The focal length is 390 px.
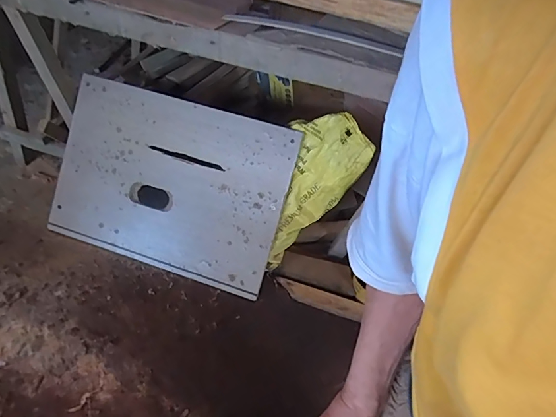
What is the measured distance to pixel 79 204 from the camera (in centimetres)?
141.8

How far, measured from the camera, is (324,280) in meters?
1.362

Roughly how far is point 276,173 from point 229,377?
0.646m

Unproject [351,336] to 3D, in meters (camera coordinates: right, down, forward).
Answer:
(0.239, 0.412, 1.252)

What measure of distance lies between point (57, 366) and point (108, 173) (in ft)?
2.106

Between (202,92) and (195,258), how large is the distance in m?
0.858

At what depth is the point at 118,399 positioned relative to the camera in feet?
3.680

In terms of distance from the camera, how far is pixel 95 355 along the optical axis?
3.780 feet

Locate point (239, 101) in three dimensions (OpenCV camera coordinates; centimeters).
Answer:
(-19.9, -55.5, 201.7)

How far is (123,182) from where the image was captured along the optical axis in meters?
1.378

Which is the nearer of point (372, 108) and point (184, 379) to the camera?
point (184, 379)

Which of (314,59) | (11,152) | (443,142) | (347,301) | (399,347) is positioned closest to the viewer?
(443,142)

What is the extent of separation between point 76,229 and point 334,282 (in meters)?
0.951

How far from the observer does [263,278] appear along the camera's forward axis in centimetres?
133.1

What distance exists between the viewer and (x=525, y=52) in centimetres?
17.6

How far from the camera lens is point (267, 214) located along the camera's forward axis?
1.286 m

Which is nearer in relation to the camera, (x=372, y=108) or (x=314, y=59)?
(x=314, y=59)

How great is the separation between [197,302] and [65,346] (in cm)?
40.5

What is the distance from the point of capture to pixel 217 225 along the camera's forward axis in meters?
1.323

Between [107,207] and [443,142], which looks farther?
[107,207]

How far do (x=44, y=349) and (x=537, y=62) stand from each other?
54.23 inches

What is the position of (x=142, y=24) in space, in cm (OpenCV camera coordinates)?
(-37.3, -50.6, 106.4)

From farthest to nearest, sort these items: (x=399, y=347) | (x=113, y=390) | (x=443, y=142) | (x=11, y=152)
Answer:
(x=11, y=152) > (x=113, y=390) > (x=399, y=347) > (x=443, y=142)
